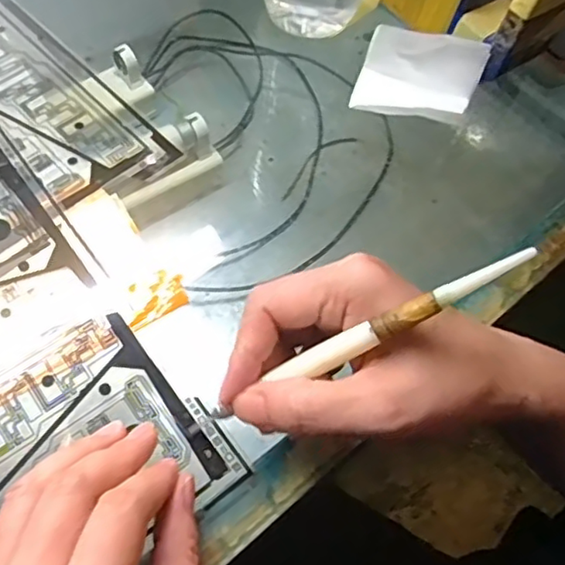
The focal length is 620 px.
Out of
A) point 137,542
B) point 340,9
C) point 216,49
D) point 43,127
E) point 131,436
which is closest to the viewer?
point 137,542

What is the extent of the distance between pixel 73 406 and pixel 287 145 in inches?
14.56

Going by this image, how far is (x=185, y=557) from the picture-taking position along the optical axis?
229 millimetres

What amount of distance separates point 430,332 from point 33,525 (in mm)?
156

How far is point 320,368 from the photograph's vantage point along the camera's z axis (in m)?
0.243

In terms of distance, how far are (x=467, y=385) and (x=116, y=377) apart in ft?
0.479

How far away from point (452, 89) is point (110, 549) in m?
0.311

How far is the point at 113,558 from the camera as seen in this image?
0.634ft

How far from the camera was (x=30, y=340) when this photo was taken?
0.903ft

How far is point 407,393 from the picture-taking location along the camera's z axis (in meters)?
0.231

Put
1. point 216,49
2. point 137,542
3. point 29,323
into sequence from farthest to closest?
point 216,49
point 29,323
point 137,542

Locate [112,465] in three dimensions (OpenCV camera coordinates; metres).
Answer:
(-0.063, 0.067, 0.229)

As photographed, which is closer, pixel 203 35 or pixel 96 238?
pixel 96 238

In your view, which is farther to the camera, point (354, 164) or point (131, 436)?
point (354, 164)

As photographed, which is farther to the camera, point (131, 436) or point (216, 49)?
point (216, 49)

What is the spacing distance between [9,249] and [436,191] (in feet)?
1.291

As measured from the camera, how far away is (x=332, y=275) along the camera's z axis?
244 millimetres

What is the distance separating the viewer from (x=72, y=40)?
1.964 ft

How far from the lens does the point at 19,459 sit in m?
0.254

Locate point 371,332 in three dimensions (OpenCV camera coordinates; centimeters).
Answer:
(3.2, 1.8, 23.3)

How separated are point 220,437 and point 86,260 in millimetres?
107

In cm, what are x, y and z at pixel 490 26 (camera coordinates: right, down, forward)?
(12.4, -15.4, 37.4)

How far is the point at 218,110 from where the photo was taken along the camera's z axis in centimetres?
57.8
